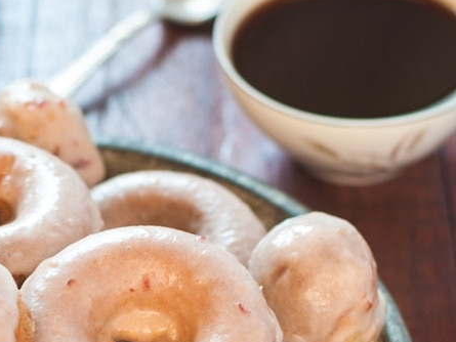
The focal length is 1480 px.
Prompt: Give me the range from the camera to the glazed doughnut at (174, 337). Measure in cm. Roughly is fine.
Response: The camera is 43 centimeters from the glazed doughnut at (174, 337).

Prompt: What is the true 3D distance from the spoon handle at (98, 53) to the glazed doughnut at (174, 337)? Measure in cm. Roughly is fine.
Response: They're about 22 centimeters apart.

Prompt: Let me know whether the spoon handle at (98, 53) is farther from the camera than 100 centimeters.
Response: No.

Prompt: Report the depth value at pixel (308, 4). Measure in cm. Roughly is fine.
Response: It's 59 centimeters away.

